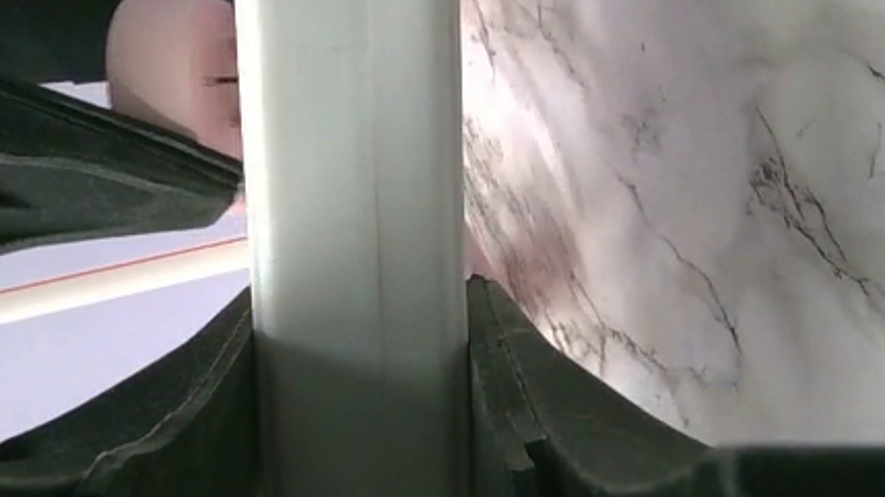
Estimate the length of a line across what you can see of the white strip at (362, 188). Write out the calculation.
Real size ~ 2.8 cm
Edges: (248, 192), (461, 186)
Size in pixels = sqrt((461 - 248)**2 + (192 - 186)**2) = 213 px
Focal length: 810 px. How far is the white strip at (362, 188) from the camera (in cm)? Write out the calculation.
Distance = focal length * real size / size in pixels = 810 * 2.8 / 213 = 10.6 cm
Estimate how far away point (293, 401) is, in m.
0.11
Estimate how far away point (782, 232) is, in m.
0.16
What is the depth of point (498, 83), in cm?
26.8
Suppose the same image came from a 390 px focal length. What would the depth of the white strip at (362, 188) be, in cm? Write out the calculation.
Distance = focal length * real size / size in pixels = 390 * 2.8 / 213 = 5.1 cm
